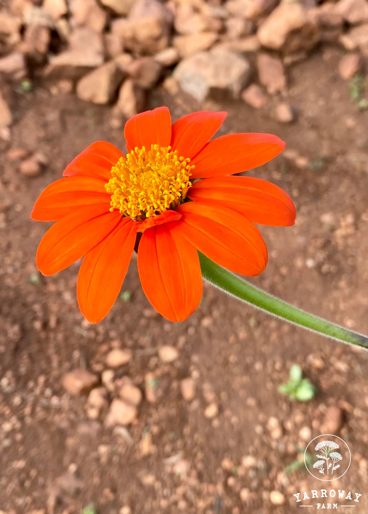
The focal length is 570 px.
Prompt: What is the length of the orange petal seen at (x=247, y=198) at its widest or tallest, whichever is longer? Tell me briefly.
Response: Around 2.7 cm, longest side.

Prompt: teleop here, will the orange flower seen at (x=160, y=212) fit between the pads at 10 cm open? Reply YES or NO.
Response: YES

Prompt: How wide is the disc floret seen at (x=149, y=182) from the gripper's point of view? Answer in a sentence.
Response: It measures about 2.3 cm.

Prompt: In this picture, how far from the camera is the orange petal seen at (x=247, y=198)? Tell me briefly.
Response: About 14.6 cm.

